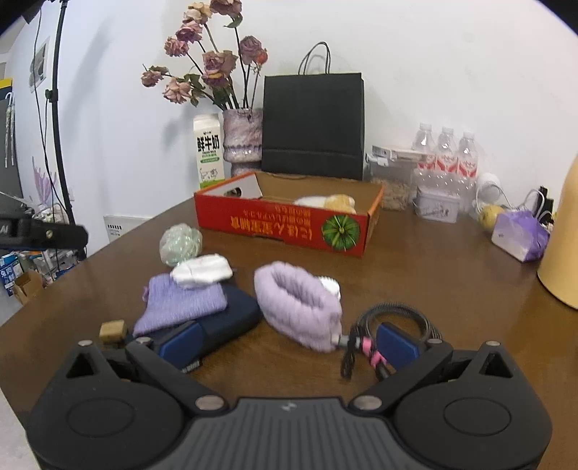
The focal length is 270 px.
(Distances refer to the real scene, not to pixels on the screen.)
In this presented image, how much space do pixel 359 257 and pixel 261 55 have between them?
455mm

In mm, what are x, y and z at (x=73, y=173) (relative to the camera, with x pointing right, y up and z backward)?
(-1228, 490, -1085)

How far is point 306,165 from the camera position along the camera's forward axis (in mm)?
630

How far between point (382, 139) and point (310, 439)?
0.737 m

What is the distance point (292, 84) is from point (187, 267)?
0.508 meters

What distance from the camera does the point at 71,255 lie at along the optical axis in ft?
4.416

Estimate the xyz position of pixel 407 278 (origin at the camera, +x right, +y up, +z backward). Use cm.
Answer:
(16.4, -2.5, -35.2)

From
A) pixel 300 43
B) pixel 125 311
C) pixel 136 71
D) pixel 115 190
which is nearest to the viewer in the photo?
pixel 125 311

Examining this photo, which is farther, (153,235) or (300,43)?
(300,43)

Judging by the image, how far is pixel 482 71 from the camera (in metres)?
0.436

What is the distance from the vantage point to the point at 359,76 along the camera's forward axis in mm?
477

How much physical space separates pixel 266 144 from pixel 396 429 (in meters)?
0.689

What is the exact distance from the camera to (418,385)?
0.063m

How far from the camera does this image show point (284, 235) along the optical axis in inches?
17.18

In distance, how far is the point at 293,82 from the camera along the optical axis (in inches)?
21.60

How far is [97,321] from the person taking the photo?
26.6 centimetres

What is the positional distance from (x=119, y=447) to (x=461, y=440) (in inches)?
2.68

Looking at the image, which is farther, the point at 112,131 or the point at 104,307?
the point at 112,131

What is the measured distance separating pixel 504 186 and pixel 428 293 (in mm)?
551

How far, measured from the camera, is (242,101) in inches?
25.17

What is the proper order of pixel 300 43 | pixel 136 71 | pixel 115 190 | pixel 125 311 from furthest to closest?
pixel 115 190 > pixel 136 71 > pixel 300 43 > pixel 125 311

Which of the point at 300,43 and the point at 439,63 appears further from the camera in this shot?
the point at 300,43

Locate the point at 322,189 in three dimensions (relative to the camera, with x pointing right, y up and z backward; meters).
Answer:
(0.073, 0.163, -0.604)
